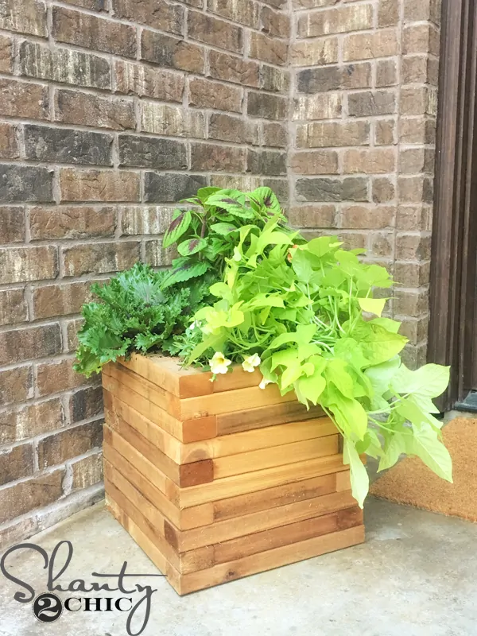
Which one is more in the foreground, the gray brick located at (64, 66) or the chartreuse leaf located at (356, 472)? Reply in plain English. The chartreuse leaf is nearer the lens.
What's the depth of the foliage spilling over planter located at (276, 324) in this frame? In metres, please. Reply in plain English. Close to 1.6 m.
Estimate the distance from the camera to the horizontal wood plank located at (256, 521). In metres, please. Reply in plain English. Estimated at 1.6 m.
